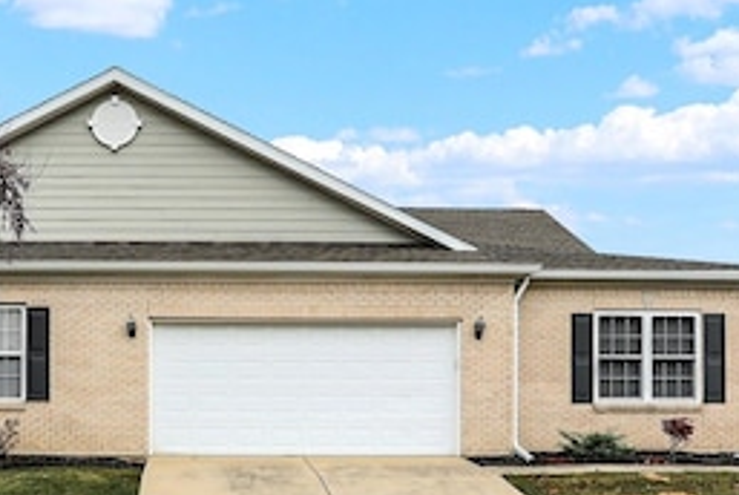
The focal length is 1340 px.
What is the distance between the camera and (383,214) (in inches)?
850

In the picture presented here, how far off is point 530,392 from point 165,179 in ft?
21.8

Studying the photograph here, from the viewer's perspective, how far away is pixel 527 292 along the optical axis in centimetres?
2096

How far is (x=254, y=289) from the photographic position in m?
19.7

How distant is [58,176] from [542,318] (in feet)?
26.0

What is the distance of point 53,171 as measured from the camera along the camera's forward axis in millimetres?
21326

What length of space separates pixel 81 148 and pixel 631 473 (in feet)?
32.2

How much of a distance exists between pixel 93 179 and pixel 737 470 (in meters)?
10.5

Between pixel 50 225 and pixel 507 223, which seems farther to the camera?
pixel 507 223

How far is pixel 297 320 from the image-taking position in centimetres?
1983

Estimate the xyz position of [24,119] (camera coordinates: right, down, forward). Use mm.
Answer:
(-5484, -2051, 20966)

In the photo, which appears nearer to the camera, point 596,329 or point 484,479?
point 484,479

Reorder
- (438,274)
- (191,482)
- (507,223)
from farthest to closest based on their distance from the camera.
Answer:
(507,223) > (438,274) > (191,482)

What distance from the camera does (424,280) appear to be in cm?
2015

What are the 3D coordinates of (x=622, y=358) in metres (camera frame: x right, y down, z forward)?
(3.82, 1.71, 21.25)

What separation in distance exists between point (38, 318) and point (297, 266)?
387 centimetres

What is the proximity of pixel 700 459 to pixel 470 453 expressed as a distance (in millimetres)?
3395

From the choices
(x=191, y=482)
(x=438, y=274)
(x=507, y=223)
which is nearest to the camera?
(x=191, y=482)

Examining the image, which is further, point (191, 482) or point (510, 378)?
point (510, 378)

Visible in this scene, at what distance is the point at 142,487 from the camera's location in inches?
649

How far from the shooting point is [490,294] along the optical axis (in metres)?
20.3

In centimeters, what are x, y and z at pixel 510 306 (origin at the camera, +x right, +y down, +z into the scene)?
(205, 88, 2031)

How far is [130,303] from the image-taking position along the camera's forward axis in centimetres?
1944
